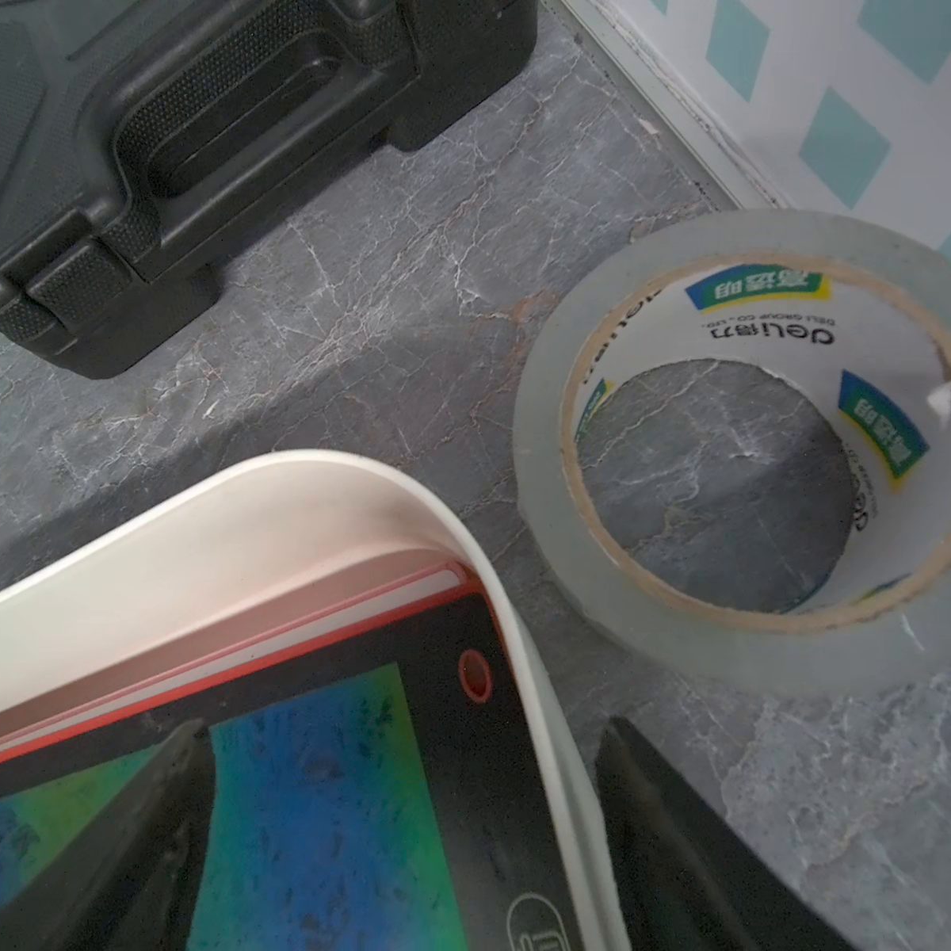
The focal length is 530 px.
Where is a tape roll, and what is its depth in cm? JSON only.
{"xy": [812, 295], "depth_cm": 12.9}
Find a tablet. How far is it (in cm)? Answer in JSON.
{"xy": [380, 840], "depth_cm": 14.6}
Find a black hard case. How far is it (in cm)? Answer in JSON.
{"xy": [136, 127], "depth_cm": 19.9}
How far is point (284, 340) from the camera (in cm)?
22.0
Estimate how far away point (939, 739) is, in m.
0.129
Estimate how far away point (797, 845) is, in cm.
13.0
